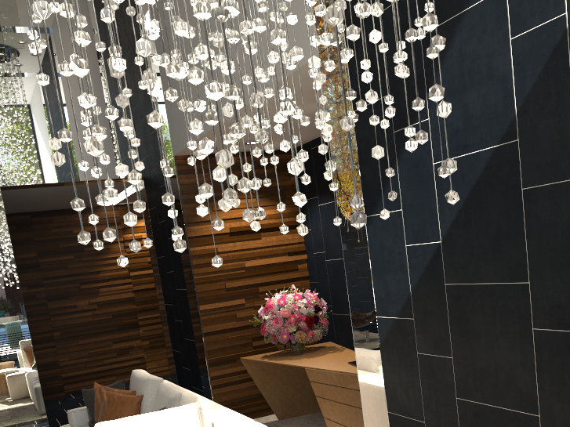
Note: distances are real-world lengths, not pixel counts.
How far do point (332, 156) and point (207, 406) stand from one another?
1.69 meters

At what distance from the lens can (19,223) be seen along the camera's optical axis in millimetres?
10425

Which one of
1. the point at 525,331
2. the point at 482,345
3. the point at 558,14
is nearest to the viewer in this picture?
the point at 558,14

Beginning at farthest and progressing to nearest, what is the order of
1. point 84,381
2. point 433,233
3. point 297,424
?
point 84,381 → point 297,424 → point 433,233

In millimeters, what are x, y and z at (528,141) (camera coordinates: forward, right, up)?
(2659, 931, 272)

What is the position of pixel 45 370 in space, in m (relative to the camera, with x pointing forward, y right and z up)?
(10.29, -3.65, -2.37)

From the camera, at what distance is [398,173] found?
137 inches

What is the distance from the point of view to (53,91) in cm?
800

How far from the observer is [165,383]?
516 centimetres

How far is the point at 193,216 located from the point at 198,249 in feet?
1.08

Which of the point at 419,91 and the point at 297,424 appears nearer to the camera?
the point at 419,91

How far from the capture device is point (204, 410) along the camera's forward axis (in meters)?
4.10

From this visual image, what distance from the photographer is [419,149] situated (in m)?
3.30

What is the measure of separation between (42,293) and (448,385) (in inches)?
335

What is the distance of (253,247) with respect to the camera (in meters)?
7.25

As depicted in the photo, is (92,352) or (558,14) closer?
(558,14)

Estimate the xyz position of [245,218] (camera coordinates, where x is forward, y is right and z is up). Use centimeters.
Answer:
(221, -12, -2)

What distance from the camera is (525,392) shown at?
2711mm

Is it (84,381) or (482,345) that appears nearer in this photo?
(482,345)

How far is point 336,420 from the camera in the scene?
5.37 meters

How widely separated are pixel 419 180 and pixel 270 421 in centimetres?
426

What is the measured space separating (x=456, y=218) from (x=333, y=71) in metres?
1.30

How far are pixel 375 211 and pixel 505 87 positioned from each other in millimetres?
1116
